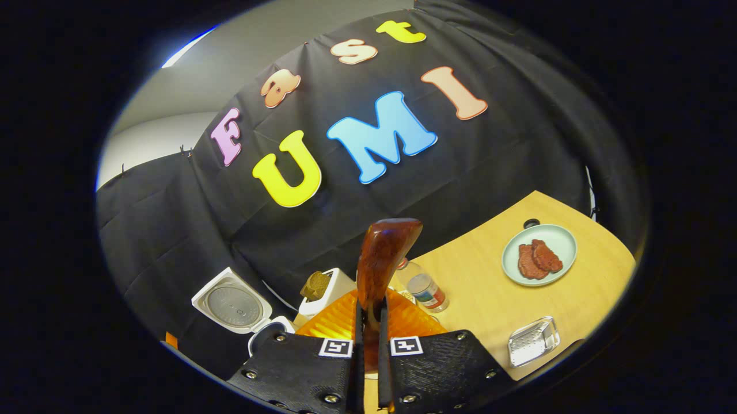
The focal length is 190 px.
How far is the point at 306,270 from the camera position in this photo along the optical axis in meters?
0.920

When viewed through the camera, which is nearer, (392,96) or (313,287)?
(313,287)

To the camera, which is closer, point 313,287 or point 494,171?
point 313,287

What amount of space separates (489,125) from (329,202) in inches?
29.37

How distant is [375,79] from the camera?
55.6 cm

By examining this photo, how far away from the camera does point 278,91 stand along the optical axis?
0.619m

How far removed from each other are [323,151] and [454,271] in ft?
2.197

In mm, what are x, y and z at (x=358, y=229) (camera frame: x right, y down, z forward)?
(-46, 95, 780)

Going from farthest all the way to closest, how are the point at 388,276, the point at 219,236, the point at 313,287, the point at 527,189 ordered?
1. the point at 219,236
2. the point at 527,189
3. the point at 313,287
4. the point at 388,276

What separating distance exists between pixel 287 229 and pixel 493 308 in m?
0.882

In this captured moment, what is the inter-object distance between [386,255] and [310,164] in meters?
0.713

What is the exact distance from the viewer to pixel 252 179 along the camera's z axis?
0.772 meters

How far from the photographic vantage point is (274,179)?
2.468 ft

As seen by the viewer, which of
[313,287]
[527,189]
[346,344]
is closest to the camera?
[346,344]

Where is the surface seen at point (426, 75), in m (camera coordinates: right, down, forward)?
(0.227, -0.603, 0.510)

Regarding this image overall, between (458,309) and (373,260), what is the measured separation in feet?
1.337

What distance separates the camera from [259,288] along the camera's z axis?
1.029 meters

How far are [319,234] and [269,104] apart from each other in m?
0.761

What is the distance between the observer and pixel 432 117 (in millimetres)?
572

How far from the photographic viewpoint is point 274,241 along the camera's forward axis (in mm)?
876

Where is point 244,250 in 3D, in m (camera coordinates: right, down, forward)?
(-0.778, 0.286, 0.936)

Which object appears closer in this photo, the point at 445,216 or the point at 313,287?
the point at 313,287

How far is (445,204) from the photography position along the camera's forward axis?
672 mm
